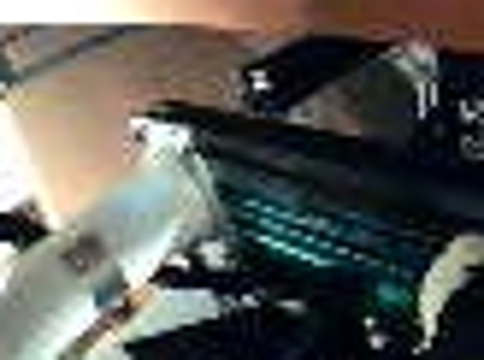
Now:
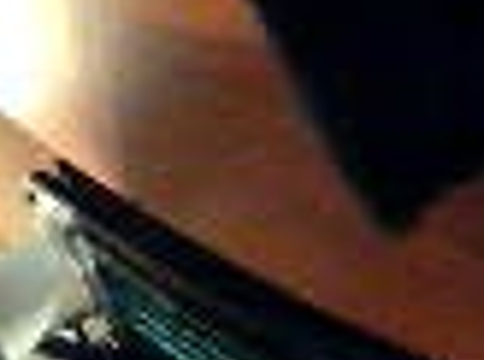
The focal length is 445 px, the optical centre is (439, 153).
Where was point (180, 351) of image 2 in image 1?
[303, 249]
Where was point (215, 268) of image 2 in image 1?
[340, 147]
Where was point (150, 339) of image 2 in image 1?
[272, 247]
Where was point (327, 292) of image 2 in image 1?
out of view
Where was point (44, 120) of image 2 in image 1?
[186, 0]
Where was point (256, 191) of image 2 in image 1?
out of view
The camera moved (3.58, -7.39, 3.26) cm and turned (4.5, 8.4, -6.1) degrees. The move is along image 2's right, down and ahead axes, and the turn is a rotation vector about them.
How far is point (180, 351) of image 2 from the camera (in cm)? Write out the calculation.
In image 1: (303, 249)
Lens distortion: too large to triangulate
Estimated depth ≈ 34.9 cm
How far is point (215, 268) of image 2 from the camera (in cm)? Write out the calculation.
In image 1: (340, 147)
Lens distortion: too large to triangulate
Estimated depth ≈ 30.1 cm
